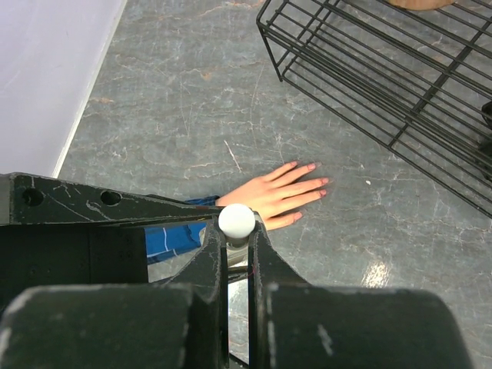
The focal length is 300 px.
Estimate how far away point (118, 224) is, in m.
0.157
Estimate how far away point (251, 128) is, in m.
0.539
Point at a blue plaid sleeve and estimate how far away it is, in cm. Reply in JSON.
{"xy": [166, 242], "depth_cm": 51.2}
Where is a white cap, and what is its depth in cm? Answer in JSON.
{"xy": [236, 218], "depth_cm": 13.1}
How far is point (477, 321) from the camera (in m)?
0.409
